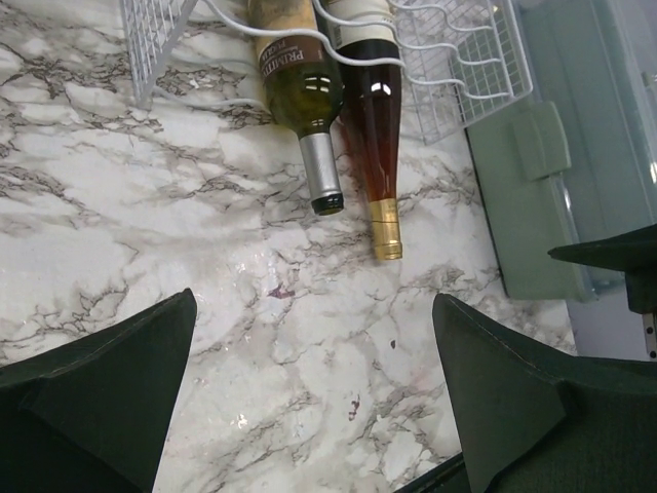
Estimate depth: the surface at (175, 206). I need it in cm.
31.9

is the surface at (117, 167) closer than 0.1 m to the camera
Nope

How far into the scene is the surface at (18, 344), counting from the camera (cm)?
24.2

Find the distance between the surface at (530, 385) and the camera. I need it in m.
0.078

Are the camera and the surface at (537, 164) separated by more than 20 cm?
Yep

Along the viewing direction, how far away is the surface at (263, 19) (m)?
0.346

